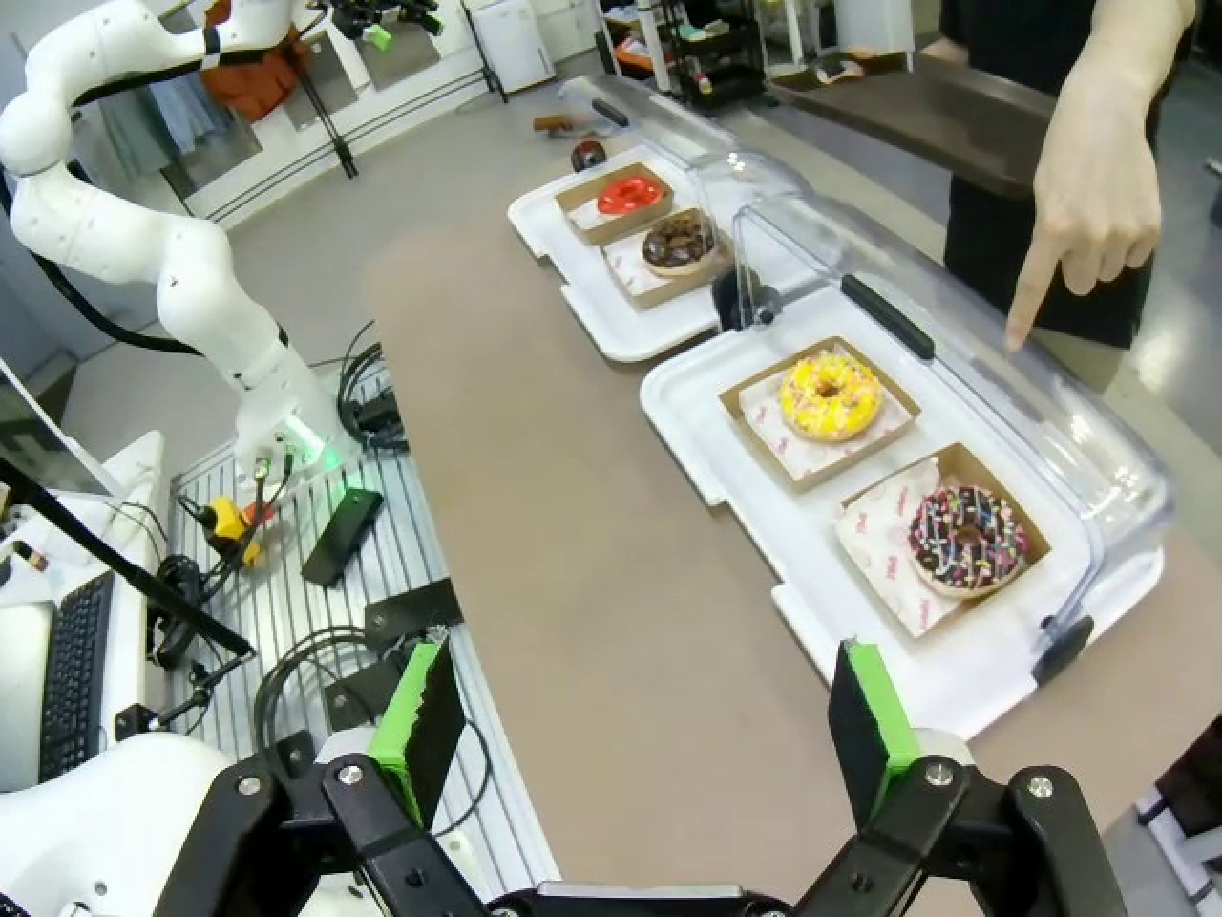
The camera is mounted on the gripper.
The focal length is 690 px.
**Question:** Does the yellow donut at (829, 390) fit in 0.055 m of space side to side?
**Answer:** nope

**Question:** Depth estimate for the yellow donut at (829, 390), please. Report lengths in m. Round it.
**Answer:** 0.63

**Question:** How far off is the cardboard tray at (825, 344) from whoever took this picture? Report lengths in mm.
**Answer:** 656

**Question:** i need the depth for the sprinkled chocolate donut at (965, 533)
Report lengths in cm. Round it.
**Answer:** 49

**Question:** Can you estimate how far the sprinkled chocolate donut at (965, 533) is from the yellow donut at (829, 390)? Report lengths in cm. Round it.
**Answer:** 21

